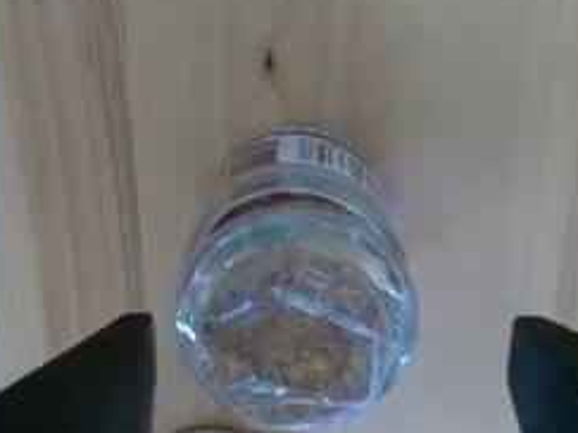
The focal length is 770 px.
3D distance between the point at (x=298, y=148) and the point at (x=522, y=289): 6.3 cm
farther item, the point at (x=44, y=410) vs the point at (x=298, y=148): the point at (x=298, y=148)
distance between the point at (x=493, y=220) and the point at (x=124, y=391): 10.7 cm
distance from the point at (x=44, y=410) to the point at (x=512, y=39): 12.1 cm
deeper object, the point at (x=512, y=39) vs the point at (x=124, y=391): the point at (x=512, y=39)
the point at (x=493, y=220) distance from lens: 17.1 cm
